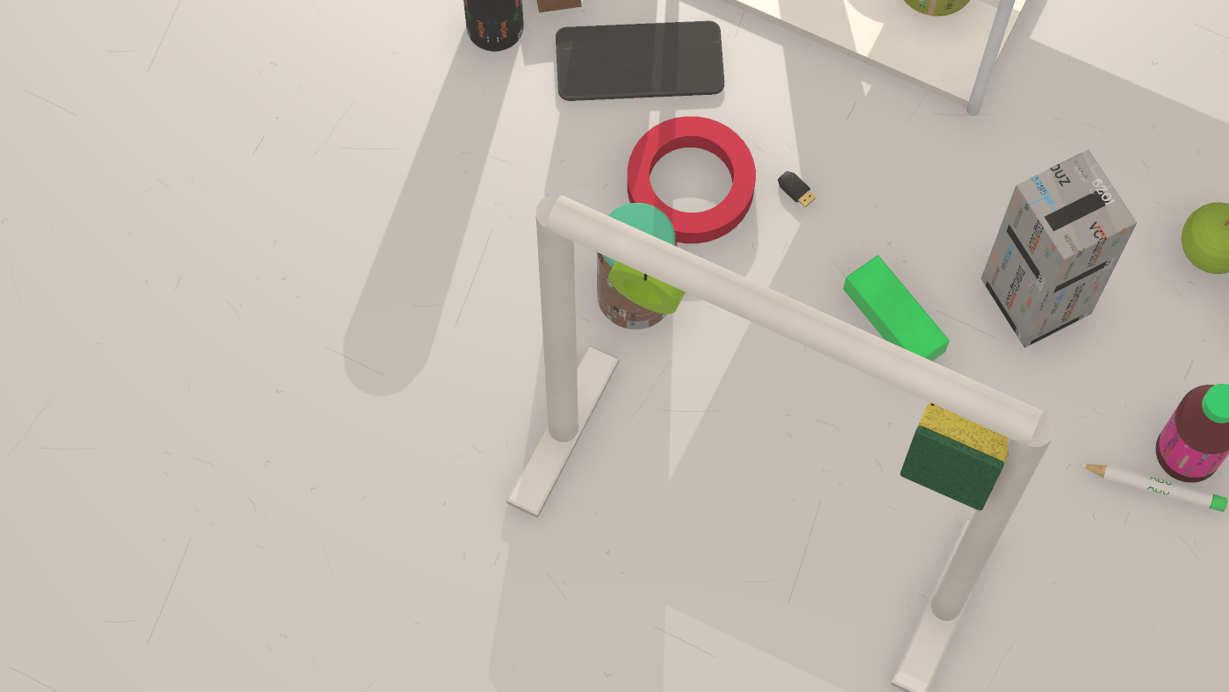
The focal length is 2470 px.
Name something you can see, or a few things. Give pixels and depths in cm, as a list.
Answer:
- plug [795,188]: 222.8 cm
- bottle [1196,435]: 205.4 cm

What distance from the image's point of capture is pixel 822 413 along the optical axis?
7.093 feet

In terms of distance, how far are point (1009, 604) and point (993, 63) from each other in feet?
1.552

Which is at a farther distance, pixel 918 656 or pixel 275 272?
pixel 275 272

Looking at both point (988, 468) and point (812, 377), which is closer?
point (988, 468)

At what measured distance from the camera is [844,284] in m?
2.191

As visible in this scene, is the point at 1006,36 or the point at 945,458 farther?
the point at 1006,36

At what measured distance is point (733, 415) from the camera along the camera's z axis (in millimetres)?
2160

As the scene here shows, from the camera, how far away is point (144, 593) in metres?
2.100

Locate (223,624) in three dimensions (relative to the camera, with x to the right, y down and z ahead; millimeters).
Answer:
(-331, 236, 2091)

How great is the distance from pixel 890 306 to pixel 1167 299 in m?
0.254

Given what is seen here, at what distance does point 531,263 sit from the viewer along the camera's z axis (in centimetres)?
221.1

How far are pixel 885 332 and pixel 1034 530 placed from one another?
21.6cm

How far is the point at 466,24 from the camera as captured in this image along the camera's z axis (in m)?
2.272

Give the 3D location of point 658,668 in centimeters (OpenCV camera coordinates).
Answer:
(3.7, 27.1, 207.9)

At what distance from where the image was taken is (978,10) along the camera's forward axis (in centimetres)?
229.2

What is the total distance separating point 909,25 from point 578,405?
0.481 metres

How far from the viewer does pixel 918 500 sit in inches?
84.01
